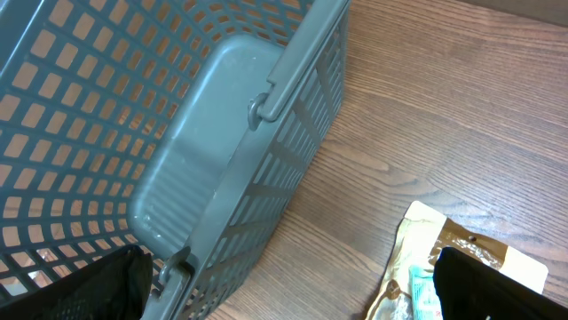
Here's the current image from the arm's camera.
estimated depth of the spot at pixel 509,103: 36 cm
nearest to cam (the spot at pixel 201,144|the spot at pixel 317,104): the spot at pixel 317,104
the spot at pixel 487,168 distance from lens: 36 cm
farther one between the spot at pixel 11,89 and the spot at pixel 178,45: the spot at pixel 178,45
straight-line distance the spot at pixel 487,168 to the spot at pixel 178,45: 44 cm
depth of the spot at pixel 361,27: 43 cm
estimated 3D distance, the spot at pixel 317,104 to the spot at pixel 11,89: 28 cm
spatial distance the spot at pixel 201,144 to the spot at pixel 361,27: 31 cm
